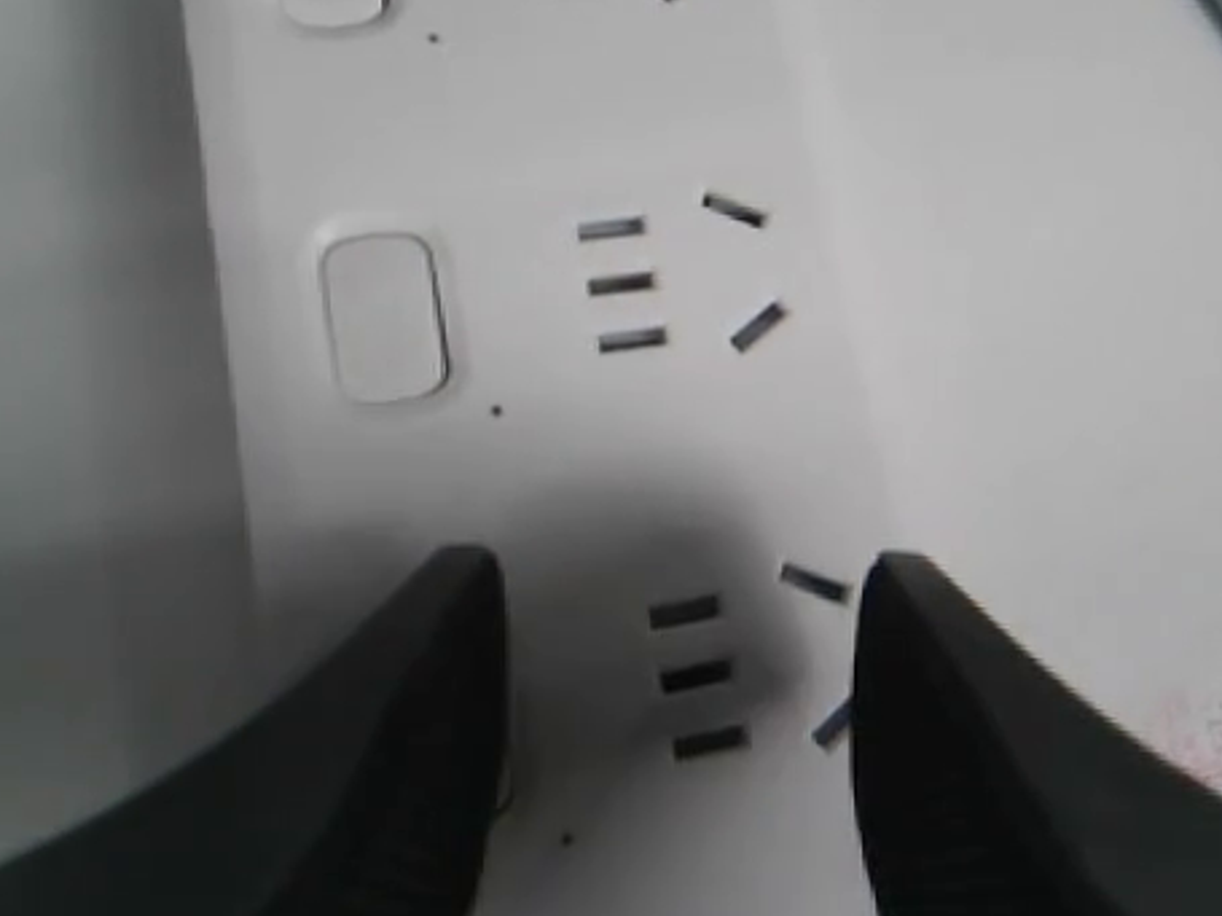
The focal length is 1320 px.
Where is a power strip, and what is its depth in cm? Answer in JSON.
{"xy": [533, 291], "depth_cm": 13.9}
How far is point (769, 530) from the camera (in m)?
0.138
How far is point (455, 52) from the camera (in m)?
0.144
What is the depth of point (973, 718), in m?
0.087
